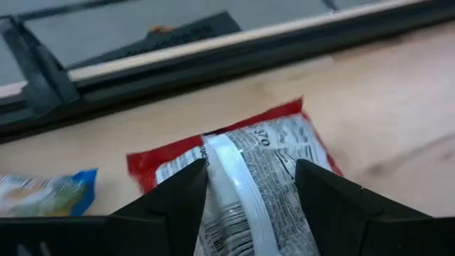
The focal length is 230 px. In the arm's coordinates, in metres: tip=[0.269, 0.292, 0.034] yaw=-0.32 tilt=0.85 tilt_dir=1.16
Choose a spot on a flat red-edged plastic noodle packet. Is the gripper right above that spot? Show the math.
Flat red-edged plastic noodle packet: at (245, 174)
Where the gripper would land: (250, 170)
Offset right in the picture: about -0.003 m
Offset up in the picture: about -0.003 m
Picture right, in the arm's axes = (cos(yaw), sin(yaw)) = (cos(-0.32), sin(-0.32)) = (0.949, -0.315)
Picture up, in the arm's axes = (-sin(yaw), cos(yaw)) = (0.315, 0.949)
Move = offset right * picture right + offset up * picture up = -0.003 * (0.949, -0.315) + (-0.003) * (0.315, 0.949) = (-0.004, -0.002) m
Goal = tip + move = (0.269, 0.292) + (-0.004, -0.002) = (0.265, 0.290) m
Length of the move = sqrt((-0.004)^2 + (-0.002)^2) = 0.004 m
Lined up (within 0.02 m)? 0.004 < 0.02, so yes
